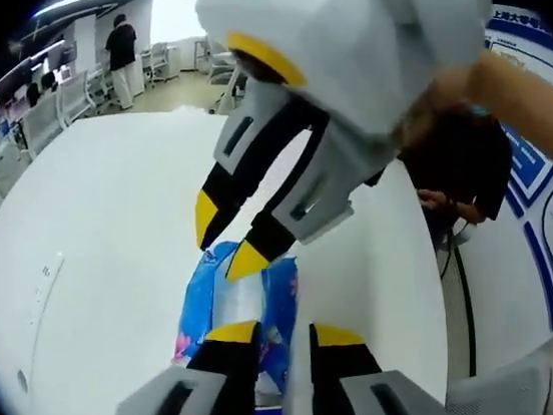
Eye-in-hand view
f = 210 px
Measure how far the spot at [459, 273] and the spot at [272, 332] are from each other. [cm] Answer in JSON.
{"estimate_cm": 205.8}

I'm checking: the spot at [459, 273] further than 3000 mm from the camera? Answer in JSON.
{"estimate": false}

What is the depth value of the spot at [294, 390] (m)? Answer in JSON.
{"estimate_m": 0.143}

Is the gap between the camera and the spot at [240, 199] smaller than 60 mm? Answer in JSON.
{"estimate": false}

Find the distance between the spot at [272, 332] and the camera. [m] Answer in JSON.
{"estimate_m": 0.138}

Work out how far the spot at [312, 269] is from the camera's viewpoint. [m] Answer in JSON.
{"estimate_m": 0.238}

